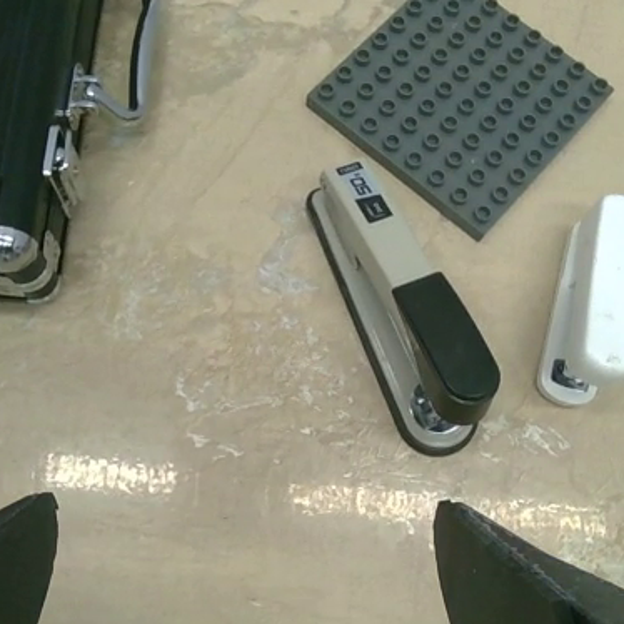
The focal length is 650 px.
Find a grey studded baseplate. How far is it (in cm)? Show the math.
Location: (457, 95)
Opposite edges: (379, 31), (546, 164)
Size in pixels = √((546 - 379)² + (164 - 31)²) = 213 px
Physical size ≈ 12.3 cm
Depth = focal length · physical size / size in pixels = 650 · 12.3 / 213 = 37.5 cm
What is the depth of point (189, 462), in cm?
32.3
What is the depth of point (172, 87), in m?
0.372
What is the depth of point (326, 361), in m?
0.337
